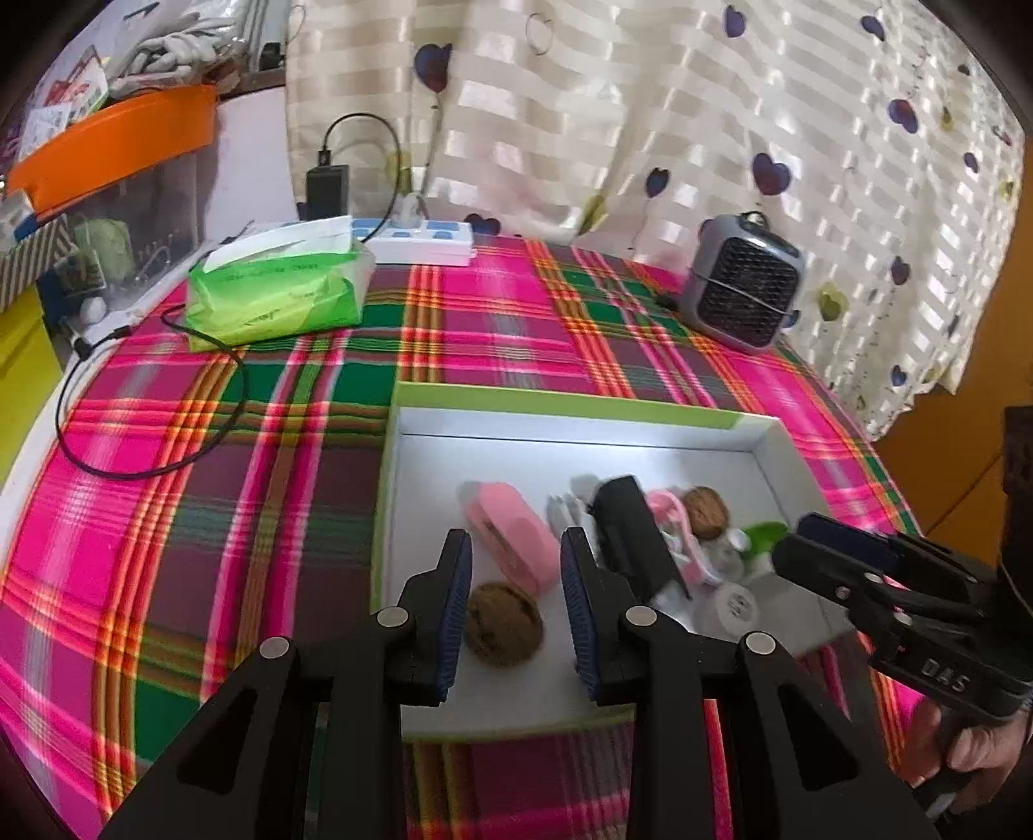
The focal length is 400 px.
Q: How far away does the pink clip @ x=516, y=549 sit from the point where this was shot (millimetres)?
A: roughly 147 mm
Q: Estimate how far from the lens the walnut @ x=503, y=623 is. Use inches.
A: roughly 4.9 in
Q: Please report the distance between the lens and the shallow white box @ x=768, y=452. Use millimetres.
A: roughly 234 mm
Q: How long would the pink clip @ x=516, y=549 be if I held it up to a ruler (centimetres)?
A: roughly 5.1 cm
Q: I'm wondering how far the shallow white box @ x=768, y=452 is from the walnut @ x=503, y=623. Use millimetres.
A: roughly 216 mm
